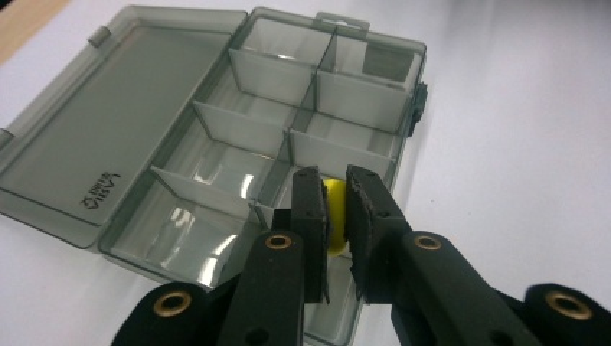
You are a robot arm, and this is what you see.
Please determine how far apart the open compartment box at (216,144) and the spot at (110,196) are. (in inches) Roughly is fine.
3 inches.
Depth of the spot at (110,196) from the viewer in inches? Roughly is fine.
8 inches.
What's the 3D distance the spot at (469,231) to the spot at (49,147) in inches? Roughly is fine.
12 inches.
Straight-line distance, the spot at (348,227) to the spot at (326,15) in inches? Roughly is fine.
8 inches.
Determine whether the open compartment box at (216,144) is positioned at a distance of less than 3.7 inches from the camera. Reply YES or NO.
NO.
Any idea how far the spot at (335,81) is from the spot at (458,49) in inches? Roughly is fine.
5 inches.
Looking at this photo, what's the depth of the spot at (458,49) in inches? Roughly is fine.
11 inches.
